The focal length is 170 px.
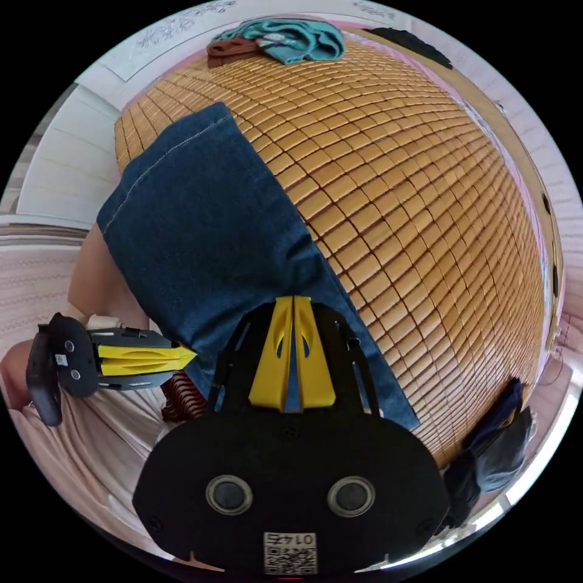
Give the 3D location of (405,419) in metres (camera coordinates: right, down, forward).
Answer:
(0.178, 0.193, 0.192)

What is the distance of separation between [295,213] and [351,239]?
6.9 cm

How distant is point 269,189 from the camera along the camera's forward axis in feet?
0.544

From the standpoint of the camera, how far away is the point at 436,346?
0.595ft

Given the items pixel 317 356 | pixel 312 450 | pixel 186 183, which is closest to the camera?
pixel 312 450

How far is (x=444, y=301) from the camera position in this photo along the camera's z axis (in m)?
0.176

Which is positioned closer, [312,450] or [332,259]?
[312,450]

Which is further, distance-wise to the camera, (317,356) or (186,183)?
(186,183)

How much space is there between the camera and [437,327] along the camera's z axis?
0.588 ft

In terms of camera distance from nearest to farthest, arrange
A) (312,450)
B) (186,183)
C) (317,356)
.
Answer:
(312,450) < (317,356) < (186,183)

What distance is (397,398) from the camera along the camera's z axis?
0.621 feet

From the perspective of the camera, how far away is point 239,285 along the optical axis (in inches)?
7.17

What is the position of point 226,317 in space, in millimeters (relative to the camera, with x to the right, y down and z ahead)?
(-78, 23, 190)

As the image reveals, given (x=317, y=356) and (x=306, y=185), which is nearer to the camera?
(x=317, y=356)

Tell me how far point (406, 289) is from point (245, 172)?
0.235 m

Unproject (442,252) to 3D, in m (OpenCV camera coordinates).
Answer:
(0.199, -0.060, 0.171)

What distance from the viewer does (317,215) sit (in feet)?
0.583

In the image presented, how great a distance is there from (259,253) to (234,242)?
32mm

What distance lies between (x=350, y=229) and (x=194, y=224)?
0.601ft

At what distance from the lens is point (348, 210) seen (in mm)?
175

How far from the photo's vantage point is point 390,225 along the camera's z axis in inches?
6.83

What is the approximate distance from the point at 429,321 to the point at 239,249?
251 mm

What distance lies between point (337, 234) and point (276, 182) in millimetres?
91
